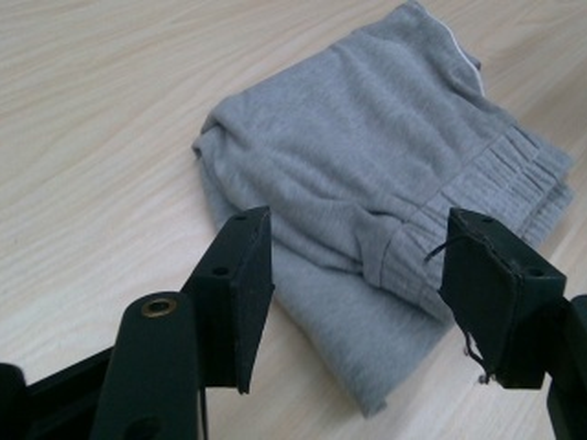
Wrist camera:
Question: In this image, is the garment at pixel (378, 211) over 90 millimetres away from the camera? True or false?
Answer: true

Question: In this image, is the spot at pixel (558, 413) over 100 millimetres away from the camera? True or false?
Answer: false

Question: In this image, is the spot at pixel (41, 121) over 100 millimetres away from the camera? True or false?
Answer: true

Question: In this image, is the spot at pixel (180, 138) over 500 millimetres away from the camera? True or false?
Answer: false

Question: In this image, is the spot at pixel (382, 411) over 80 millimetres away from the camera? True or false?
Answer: true

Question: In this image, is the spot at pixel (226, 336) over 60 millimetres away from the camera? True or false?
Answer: true

